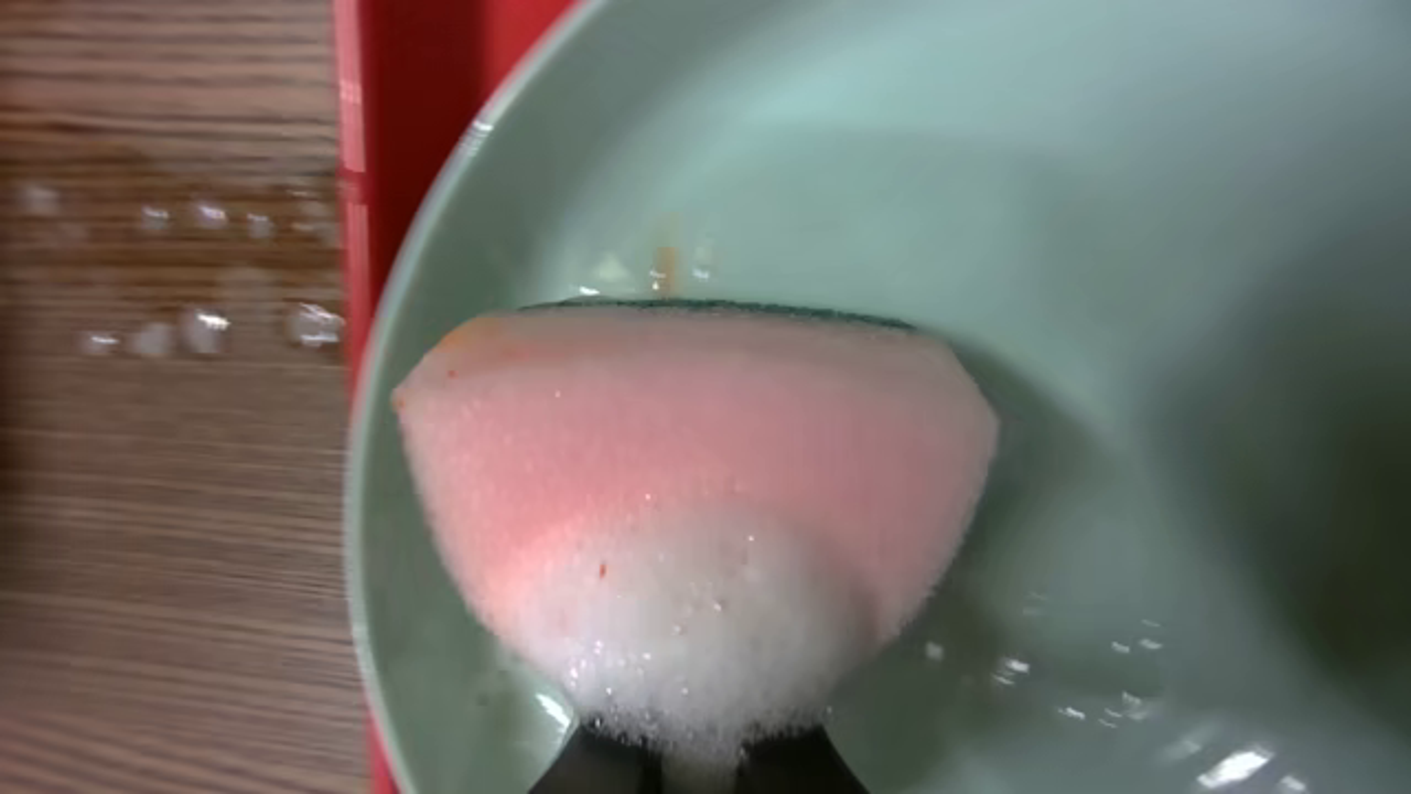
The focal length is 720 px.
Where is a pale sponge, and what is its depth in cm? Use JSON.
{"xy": [697, 470], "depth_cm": 7.4}
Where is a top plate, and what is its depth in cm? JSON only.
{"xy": [1085, 179], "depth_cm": 8.7}
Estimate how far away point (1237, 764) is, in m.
0.097
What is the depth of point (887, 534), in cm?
7.7
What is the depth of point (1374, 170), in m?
0.081
